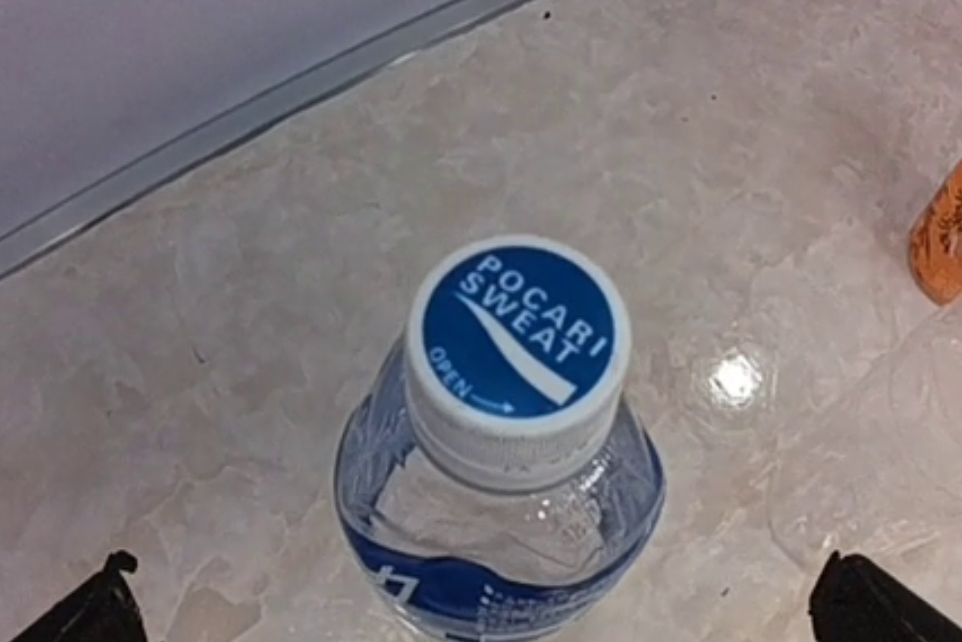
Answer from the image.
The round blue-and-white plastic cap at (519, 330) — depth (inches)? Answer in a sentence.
In this image, the depth of the round blue-and-white plastic cap at (519, 330) is roughly 3.9 inches.
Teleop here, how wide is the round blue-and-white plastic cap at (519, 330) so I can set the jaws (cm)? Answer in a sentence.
In reality, the round blue-and-white plastic cap at (519, 330) is 2.8 centimetres wide.
